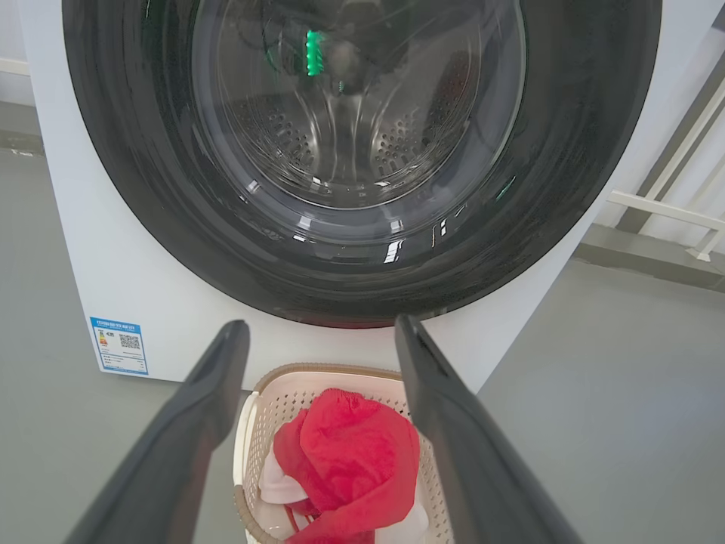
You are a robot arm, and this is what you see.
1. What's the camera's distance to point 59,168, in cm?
I'd say 32.8 cm.
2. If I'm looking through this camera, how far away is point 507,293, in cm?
I'd say 46.6 cm.
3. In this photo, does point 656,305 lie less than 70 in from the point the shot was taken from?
Yes
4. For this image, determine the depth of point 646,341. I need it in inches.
Close to 38.0 in.
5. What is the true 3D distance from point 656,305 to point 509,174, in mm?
That's roughly 1095 mm.
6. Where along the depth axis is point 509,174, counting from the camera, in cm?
Somewhere near 34.5 cm.
